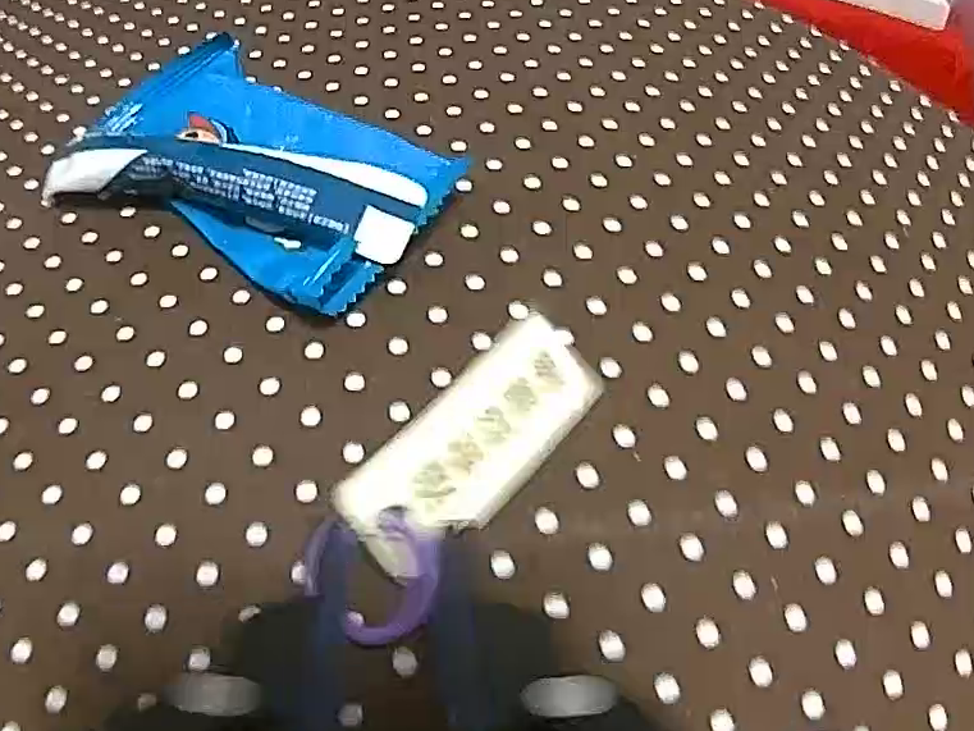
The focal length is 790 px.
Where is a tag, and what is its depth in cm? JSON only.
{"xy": [475, 444], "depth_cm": 14.3}
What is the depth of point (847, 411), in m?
0.143
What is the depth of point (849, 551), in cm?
12.4
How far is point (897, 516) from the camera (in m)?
0.126
